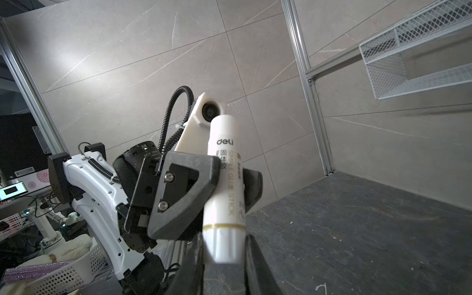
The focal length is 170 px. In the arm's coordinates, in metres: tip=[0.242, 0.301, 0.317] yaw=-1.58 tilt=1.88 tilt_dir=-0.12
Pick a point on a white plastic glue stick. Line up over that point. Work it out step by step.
White plastic glue stick: pixel (224, 142)
Going straight down, the gripper lands at: (223, 242)
Offset right in the image ≈ 0.016 m
Offset up in the image ≈ 0.025 m
Image right, in the arm's axes = (cos(yaw), sin(yaw)) = (cos(-1.58), sin(-1.58)) = (-0.009, -1.000)
Image up, in the arm's axes = (-sin(yaw), cos(yaw)) = (1.000, -0.009)
Move = offset right × image right + offset up × image up = 0.016 × (-0.009, -1.000) + 0.025 × (1.000, -0.009) = (0.025, -0.016) m
Goal = tip + move = (0.242, 0.301) + (0.025, -0.016) = (0.267, 0.285) m
Distance to move = √(0.025² + (-0.016)²) = 0.030 m
Lined up before the move (within 0.02 m)? 0.030 ≥ 0.02, so no
